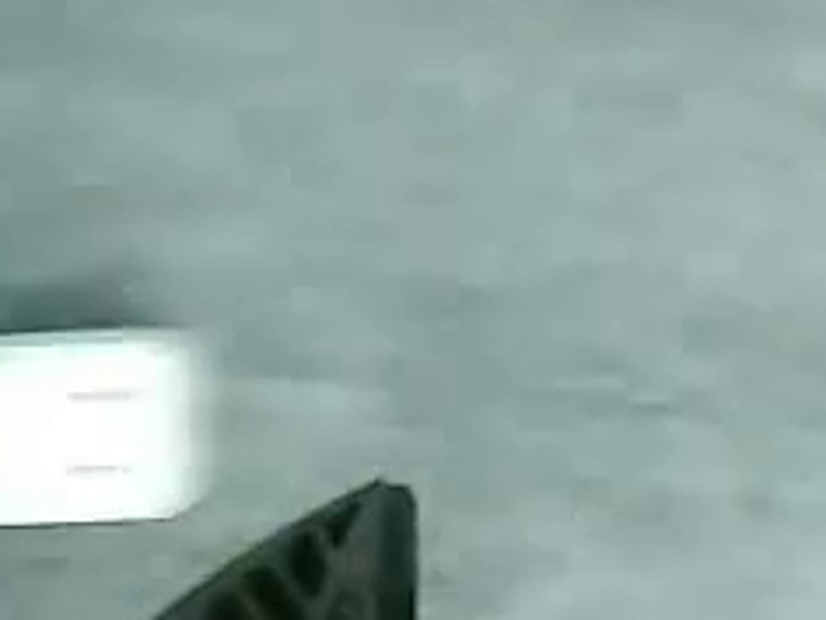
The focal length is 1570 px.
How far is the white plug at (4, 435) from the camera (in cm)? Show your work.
Physical span ≈ 3.0 cm
Opposite edges: (1, 336), (7, 522)
Apparent span = √((7 − 1)² + (522 − 336)²) = 186 px
Depth = focal length × physical span / apparent span = 1570 × 3.0 / 186 = 25.3 cm
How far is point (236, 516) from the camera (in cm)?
27.0
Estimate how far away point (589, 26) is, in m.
0.270
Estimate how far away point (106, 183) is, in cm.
27.0
